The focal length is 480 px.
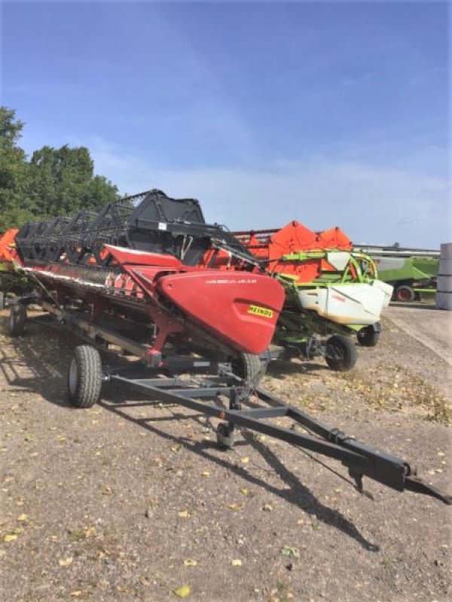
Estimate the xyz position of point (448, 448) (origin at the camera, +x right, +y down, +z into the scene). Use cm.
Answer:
(227, 151, 491)

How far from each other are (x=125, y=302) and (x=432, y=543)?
4034 mm

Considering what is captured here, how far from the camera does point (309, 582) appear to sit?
107 inches

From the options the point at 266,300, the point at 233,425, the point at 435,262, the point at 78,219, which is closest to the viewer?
the point at 233,425

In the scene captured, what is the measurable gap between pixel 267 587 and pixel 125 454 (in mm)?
1979

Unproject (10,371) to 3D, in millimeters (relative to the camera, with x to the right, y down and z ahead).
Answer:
(-3185, 1039, 7121)

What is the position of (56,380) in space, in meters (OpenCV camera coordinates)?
(-2.32, 1.09, 6.60)

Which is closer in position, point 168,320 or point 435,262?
point 168,320

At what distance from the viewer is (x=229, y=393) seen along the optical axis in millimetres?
4621

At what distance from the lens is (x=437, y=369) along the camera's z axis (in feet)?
28.5

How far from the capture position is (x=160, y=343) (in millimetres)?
5039

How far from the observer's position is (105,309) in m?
7.53

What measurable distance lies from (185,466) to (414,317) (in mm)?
13774

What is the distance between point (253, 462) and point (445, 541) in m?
1.61

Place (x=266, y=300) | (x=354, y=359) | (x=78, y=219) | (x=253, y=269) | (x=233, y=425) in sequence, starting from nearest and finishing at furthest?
(x=233, y=425) < (x=266, y=300) < (x=253, y=269) < (x=354, y=359) < (x=78, y=219)

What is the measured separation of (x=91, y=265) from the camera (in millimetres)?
7500

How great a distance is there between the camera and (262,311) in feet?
16.8

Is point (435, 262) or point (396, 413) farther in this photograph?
point (435, 262)

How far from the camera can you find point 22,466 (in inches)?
158

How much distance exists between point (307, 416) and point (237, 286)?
5.00 feet

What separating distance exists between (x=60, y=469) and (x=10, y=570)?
1.25 meters

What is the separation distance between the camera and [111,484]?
3744 mm
